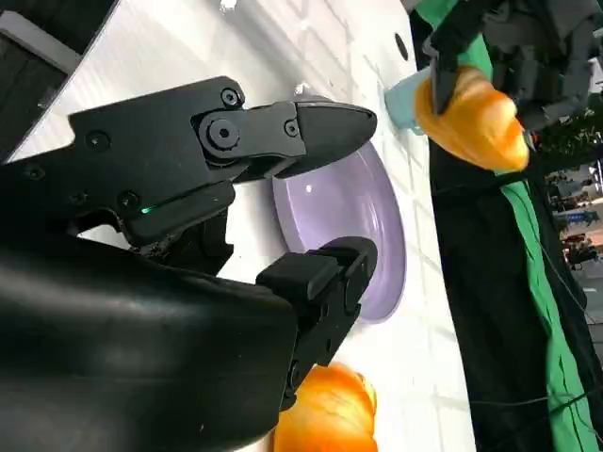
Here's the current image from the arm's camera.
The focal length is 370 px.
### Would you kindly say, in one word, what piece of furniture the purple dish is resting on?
Table

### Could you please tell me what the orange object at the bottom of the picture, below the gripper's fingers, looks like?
A bread roll

### Depth estimate for the plate located at (363, 227), please. [centimetres]
38.7

### Is the held bread located at (471, 118) out past 20 centimetres from the camera?
yes

### What distance is pixel (173, 79) from the camera at, in centimetres?
24.8

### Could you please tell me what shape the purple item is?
Round

